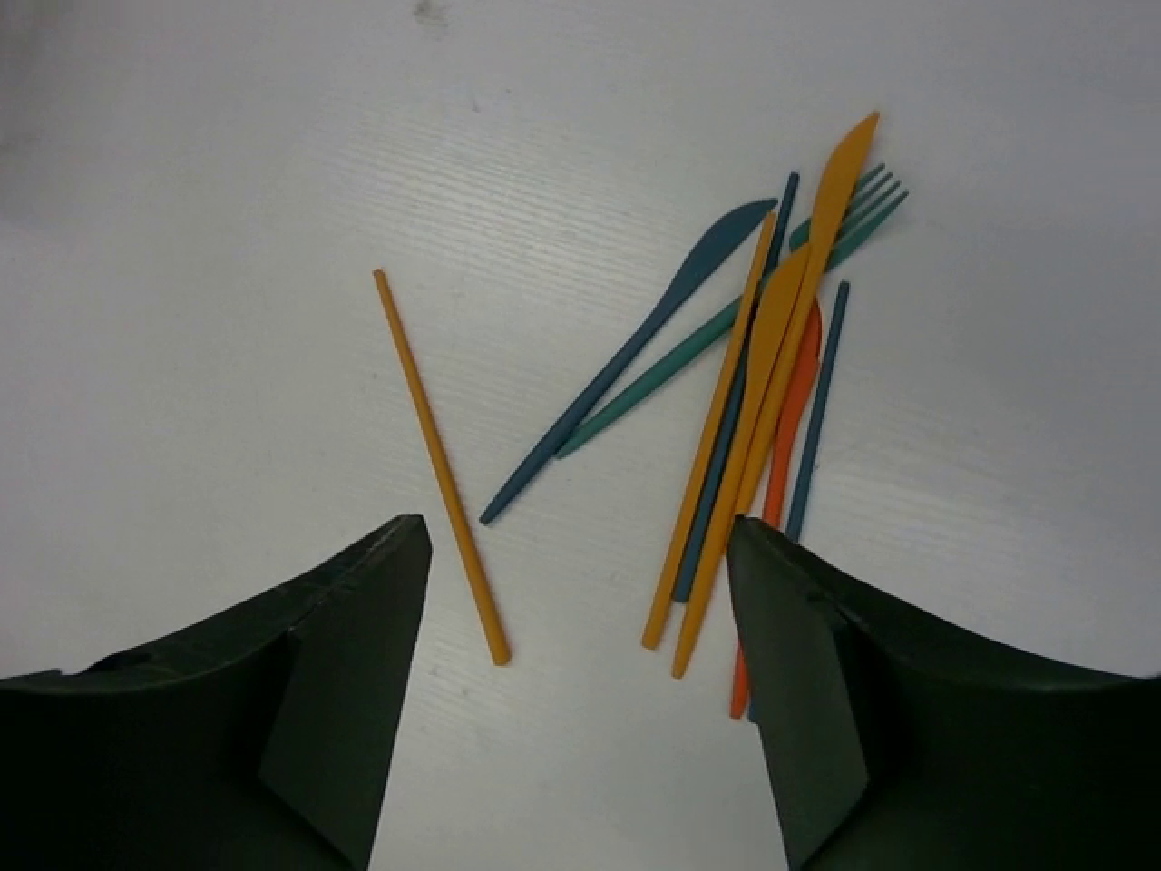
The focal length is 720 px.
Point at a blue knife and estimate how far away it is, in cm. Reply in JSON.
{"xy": [626, 356], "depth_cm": 30.9}
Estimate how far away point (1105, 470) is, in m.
0.277
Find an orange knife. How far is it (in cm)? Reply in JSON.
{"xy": [784, 372], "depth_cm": 29.2}
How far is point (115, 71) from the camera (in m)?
0.359
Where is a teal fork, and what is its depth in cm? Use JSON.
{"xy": [721, 323], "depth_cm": 30.0}
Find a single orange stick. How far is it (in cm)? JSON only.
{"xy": [439, 463], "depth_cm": 32.2}
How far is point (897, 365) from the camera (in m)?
0.292
